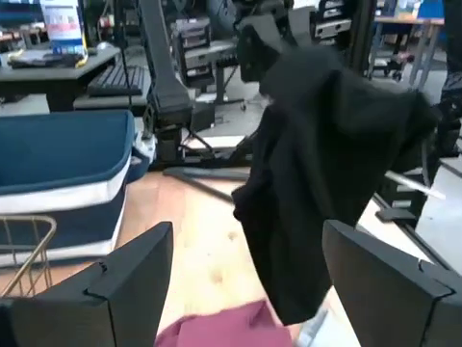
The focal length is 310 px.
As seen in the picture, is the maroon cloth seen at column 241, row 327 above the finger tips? No.
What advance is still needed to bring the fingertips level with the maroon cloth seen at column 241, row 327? 0.114 metres more.
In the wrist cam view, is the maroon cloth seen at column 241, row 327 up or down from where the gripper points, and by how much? Around 0.161 metres down, I think.
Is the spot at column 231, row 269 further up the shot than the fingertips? No.
